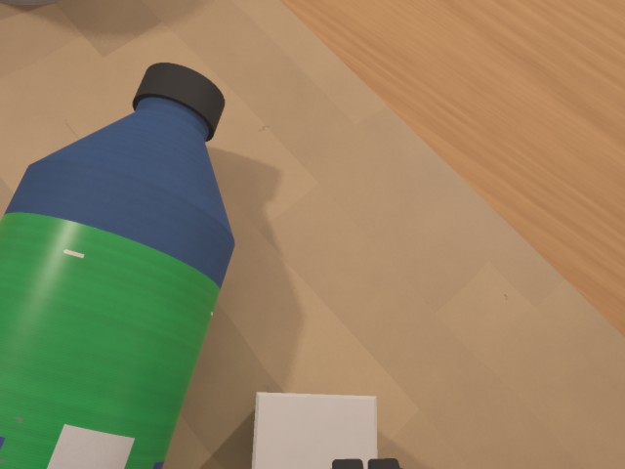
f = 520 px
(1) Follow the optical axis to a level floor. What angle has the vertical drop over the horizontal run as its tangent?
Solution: 70 deg.
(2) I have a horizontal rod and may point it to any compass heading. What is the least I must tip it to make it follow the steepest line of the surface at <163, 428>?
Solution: 76 deg.
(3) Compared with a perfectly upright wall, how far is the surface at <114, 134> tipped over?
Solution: 54 deg.
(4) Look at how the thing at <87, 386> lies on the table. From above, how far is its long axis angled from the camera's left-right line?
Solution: 76 deg.
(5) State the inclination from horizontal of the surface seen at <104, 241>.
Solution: 12 deg.
